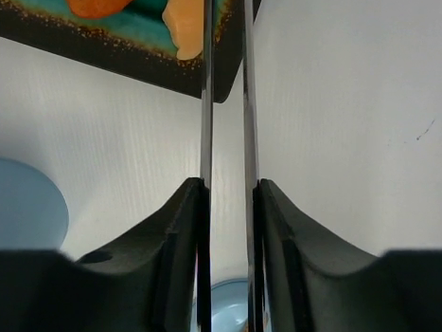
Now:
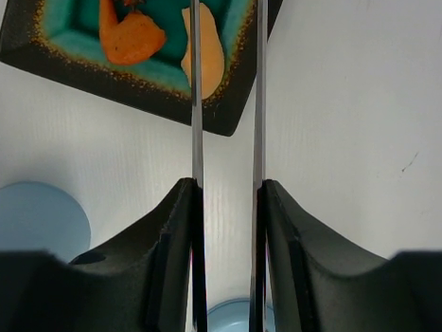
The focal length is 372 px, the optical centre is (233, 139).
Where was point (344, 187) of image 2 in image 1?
[351, 158]
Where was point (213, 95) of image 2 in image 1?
[201, 54]
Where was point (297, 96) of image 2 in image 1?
[300, 54]
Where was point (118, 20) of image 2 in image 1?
out of view
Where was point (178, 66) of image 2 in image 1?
[159, 19]
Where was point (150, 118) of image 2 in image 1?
[129, 82]
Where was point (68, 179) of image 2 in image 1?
[38, 154]
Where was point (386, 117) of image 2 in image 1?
[402, 78]
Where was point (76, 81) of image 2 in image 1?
[36, 38]
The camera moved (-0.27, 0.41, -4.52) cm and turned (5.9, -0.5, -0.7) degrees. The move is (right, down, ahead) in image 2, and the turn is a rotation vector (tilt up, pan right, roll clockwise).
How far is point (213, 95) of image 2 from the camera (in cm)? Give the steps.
Same point in image 1: (201, 54)
Lens distortion: small
Corrected for the turn = (201, 54) rotated by (-5.9, 0.5, 0.7) degrees = (206, 93)
Disparity in x = 206 - 213 = -7 px, too small to triangulate
Depth ≈ 32.5 cm
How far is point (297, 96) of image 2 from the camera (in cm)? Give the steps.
Same point in image 1: (300, 54)
Lens distortion: small
Corrected for the turn = (300, 54) rotated by (-5.9, 0.5, 0.7) degrees = (303, 94)
Disparity in x = 303 - 297 = 6 px, too small to triangulate
Depth ≈ 35.0 cm
